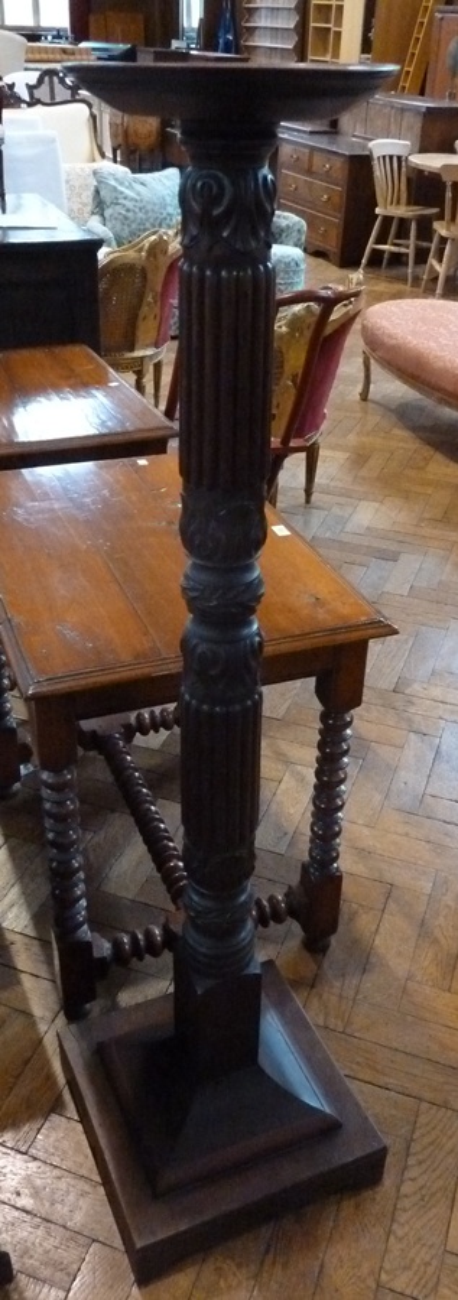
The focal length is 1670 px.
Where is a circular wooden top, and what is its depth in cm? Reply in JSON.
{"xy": [229, 88], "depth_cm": 149.6}
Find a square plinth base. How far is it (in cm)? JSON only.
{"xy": [224, 1185], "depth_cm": 198.8}
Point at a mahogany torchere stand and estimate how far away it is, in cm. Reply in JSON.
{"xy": [226, 1023], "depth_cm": 199.3}
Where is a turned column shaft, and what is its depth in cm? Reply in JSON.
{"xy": [226, 527], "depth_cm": 169.9}
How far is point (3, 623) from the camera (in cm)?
204.4
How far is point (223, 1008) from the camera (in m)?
1.980
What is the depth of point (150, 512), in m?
2.307
